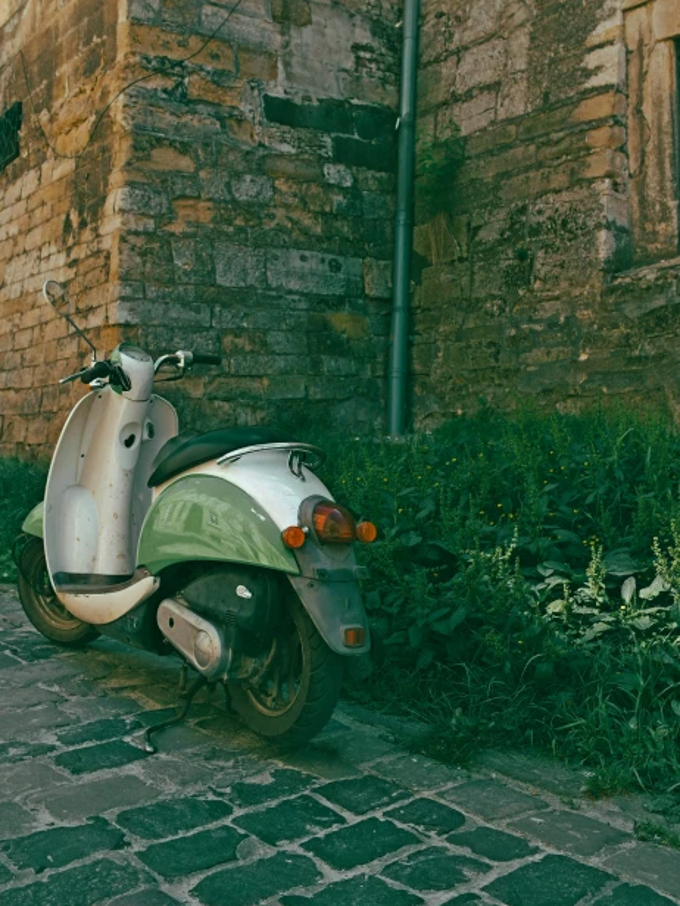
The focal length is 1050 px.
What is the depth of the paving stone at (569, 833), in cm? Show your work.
Edges: (507, 824), (630, 839)
Real size ≈ 29.6 cm
Size in pixels = √((630 − 507)² + (839 − 824)²) = 124 px
Depth = focal length × real size ÷ size in pixels = 1050 × 29.6 ÷ 124 = 250.6 cm
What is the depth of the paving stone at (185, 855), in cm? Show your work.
Edges: (146, 865), (244, 838)
Real size ≈ 23.2 cm
Size in pixels = √((244 − 146)² + (865 − 838)²) = 102 px
Depth = focal length × real size ÷ size in pixels = 1050 × 23.2 ÷ 102 = 238.8 cm
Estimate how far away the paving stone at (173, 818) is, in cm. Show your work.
Edges: (123, 828), (225, 802)
Real size ≈ 25.8 cm
Size in pixels = √((225 − 123)² + (828 − 802)²) = 105 px
Depth = focal length × real size ÷ size in pixels = 1050 × 25.8 ÷ 105 = 258.0 cm
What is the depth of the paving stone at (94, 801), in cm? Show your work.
Edges: (49, 813), (157, 789)
Real size ≈ 28.5 cm
Size in pixels = √((157 − 49)² + (813 − 789)²) = 111 px
Depth = focal length × real size ÷ size in pixels = 1050 × 28.5 ÷ 111 = 269.6 cm
